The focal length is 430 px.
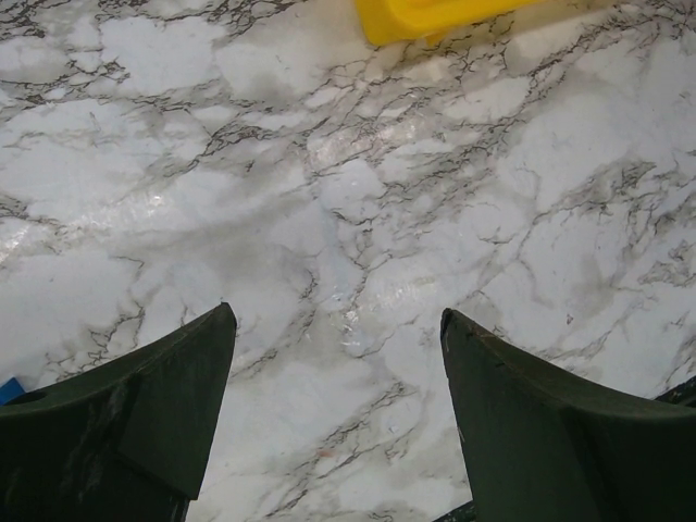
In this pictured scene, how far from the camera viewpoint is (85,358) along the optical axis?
0.781ft

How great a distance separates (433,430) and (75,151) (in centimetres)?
29.2

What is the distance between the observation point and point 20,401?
74mm

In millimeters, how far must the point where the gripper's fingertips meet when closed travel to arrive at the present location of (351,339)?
142

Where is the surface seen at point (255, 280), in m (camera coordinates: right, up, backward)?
(-0.059, -0.009, -0.264)

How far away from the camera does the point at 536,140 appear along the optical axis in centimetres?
32.0

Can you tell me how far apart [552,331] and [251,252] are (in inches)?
9.67

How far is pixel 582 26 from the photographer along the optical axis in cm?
32.3

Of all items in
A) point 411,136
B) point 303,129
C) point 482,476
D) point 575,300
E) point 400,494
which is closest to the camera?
point 482,476

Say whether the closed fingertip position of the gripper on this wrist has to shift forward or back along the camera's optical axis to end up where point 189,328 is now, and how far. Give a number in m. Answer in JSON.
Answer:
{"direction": "back", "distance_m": 0.026}

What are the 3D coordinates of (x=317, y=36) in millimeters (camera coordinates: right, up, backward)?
(-21, 142, -261)

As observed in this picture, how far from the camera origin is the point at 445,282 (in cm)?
30.6

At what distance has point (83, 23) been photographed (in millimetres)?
223

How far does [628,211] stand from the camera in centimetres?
35.6

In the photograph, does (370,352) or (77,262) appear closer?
(77,262)

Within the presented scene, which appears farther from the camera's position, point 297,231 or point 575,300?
point 575,300

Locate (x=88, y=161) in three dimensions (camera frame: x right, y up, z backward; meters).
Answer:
(-0.143, 0.057, -0.229)

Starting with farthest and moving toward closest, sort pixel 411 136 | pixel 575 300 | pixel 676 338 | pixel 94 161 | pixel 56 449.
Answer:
1. pixel 676 338
2. pixel 575 300
3. pixel 411 136
4. pixel 94 161
5. pixel 56 449

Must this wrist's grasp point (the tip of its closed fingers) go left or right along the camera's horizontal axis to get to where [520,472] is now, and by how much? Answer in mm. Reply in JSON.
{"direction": "right", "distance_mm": 38}

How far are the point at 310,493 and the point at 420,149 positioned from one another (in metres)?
0.246

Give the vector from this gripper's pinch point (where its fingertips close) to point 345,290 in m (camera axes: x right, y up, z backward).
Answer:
(0.003, 0.002, -0.134)

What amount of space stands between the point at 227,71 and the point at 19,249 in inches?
5.90

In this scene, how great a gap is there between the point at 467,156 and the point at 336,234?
0.365 feet

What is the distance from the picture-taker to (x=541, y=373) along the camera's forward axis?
8.8 cm

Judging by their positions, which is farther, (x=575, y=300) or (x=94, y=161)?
(x=575, y=300)

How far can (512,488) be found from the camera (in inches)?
3.27
